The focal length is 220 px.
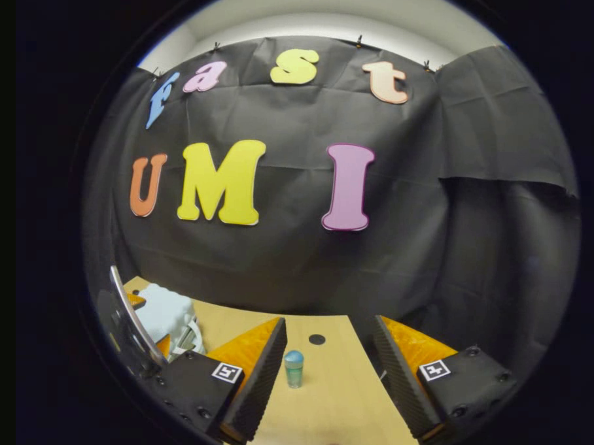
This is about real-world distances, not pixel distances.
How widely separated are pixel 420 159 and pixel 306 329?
841mm

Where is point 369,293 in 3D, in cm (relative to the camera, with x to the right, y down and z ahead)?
(27.3, 30.4, 73.9)

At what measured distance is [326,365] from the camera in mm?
484

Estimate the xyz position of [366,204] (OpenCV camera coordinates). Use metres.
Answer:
(0.234, -0.076, 0.708)

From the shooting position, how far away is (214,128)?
2.312 feet

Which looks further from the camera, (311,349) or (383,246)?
(383,246)

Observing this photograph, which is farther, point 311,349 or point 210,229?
point 210,229

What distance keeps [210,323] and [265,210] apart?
0.508 meters

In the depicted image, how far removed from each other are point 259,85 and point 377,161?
578 millimetres

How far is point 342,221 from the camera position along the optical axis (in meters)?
0.709

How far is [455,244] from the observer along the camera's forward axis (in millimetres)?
647

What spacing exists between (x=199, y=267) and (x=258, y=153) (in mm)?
509

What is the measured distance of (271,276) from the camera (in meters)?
0.742

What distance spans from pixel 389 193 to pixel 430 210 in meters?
0.192

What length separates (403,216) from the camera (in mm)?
716

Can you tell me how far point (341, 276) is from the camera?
28.98 inches

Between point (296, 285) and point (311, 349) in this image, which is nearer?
point (311, 349)

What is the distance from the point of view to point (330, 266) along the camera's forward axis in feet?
2.410

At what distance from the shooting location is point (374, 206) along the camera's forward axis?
2.335ft

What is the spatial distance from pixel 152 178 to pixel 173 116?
12.23 inches

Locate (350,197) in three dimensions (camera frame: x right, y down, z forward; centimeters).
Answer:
(17.9, -9.8, 70.2)
